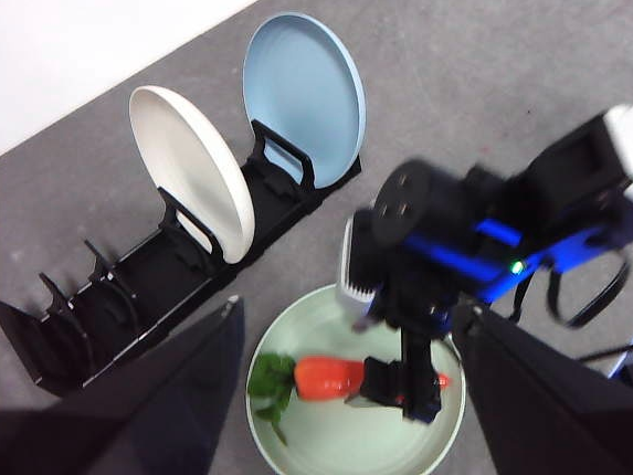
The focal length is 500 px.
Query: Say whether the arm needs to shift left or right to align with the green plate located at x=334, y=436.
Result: Left.
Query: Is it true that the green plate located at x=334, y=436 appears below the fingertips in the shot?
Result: Yes.
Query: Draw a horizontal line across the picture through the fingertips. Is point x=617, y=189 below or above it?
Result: Above.
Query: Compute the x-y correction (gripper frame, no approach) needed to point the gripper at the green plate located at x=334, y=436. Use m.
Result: 0.015 m to the left; 0.279 m down.
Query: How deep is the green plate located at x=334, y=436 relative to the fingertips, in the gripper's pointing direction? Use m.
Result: 0.240 m.
